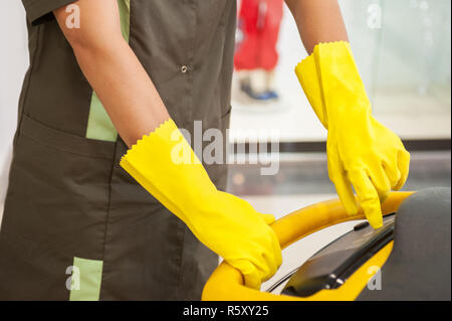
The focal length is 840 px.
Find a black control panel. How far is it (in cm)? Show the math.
Location: (340, 259)
Opposite edges: (286, 294), (394, 221)
Size in the image = sqrt((394 - 286)^2 + (294 - 221)^2) = 130 px
Actual size ≈ 18.5 cm
Distance = focal length * actual size / size in the image = 840 * 18.5 / 130 = 119.5 cm
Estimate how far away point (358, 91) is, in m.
1.392
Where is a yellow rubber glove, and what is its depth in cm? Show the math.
Location: (352, 132)
Opposite edges: (319, 43), (382, 224)
Size in the image = sqrt((382 - 319)^2 + (224 - 43)^2) = 192 px
Actual size ≈ 30.8 cm
Distance = focal length * actual size / size in the image = 840 * 30.8 / 192 = 134.8 cm
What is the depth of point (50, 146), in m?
1.471
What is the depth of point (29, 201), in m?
1.526
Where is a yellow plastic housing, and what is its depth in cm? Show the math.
Location: (294, 232)
Opposite edges: (202, 297), (411, 192)
Size in the image = sqrt((411 - 202)^2 + (297 - 192)^2) = 234 px
Actual size ≈ 35.6 cm
Distance = focal length * actual size / size in the image = 840 * 35.6 / 234 = 127.8 cm
